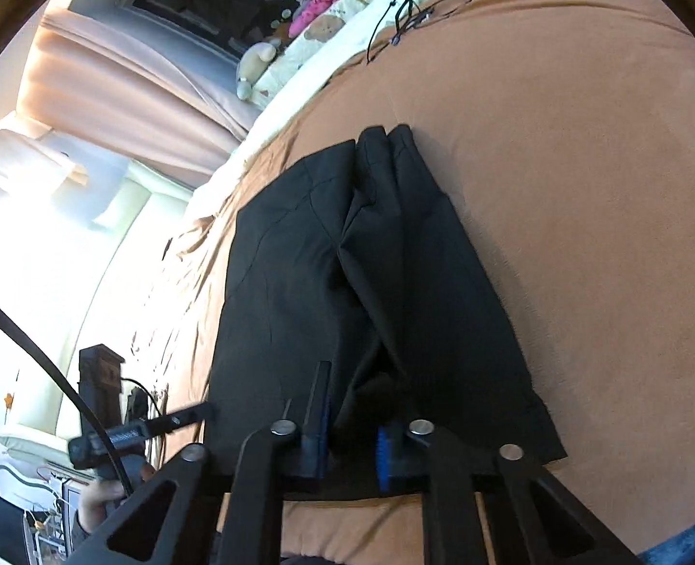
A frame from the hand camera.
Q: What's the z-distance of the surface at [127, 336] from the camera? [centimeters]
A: 102.2 cm
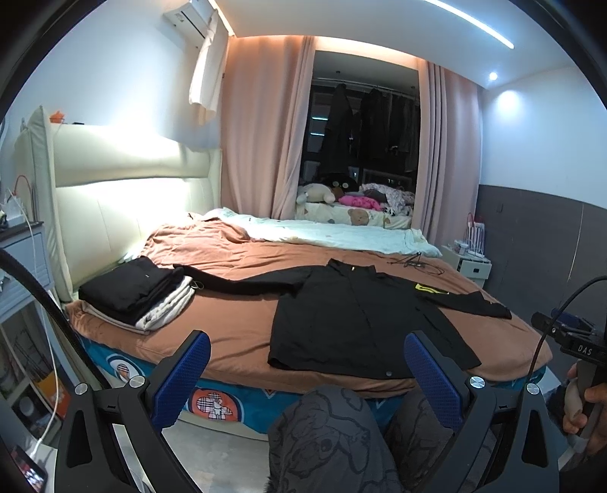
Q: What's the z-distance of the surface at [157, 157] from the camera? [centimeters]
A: 104.2 cm
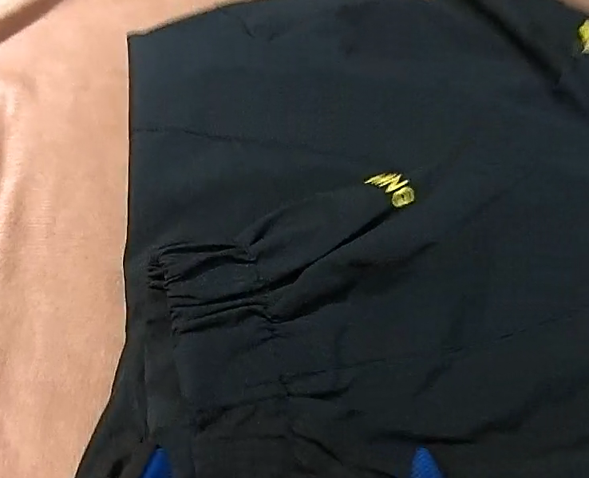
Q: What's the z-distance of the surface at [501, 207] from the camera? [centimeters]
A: 18.4 cm
